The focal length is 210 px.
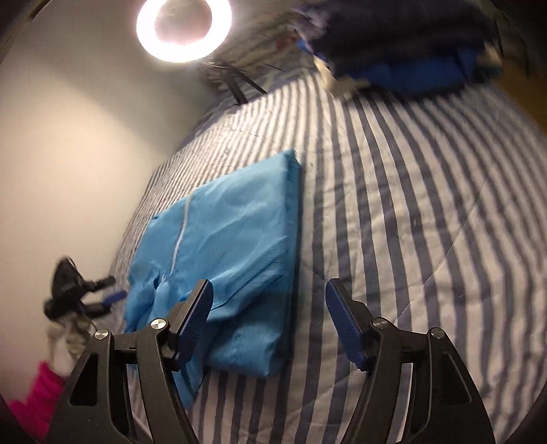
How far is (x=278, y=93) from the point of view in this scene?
0.462 m

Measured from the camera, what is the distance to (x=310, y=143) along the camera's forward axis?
0.275 meters

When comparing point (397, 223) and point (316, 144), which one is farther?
point (316, 144)

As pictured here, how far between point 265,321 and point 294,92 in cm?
46.0

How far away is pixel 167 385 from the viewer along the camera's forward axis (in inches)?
1.74

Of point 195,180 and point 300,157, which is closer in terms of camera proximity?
point 300,157

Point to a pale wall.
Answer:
(68, 137)

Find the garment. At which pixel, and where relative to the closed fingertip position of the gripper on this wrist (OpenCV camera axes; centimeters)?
[232,232], offset (-3.8, -3.2, 9.8)

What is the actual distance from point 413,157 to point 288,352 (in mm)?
214

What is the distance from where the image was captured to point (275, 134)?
13.70 inches

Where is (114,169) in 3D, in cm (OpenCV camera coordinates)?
(-54.2, -20.8, 59.7)

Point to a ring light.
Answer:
(185, 56)

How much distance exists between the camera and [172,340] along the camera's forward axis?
0.222 ft

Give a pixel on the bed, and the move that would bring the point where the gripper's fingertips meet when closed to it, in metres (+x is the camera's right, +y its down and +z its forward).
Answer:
(410, 204), offset (0.120, -0.056, 0.023)

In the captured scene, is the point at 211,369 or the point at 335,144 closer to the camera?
the point at 211,369

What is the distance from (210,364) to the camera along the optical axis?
0.176m

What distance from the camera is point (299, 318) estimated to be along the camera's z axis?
0.166 meters

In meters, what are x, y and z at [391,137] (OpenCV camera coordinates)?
(0.139, -0.101, 0.196)

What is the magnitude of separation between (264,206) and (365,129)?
0.522 feet

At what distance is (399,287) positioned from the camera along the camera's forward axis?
12.9cm

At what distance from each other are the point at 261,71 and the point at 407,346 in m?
1.118
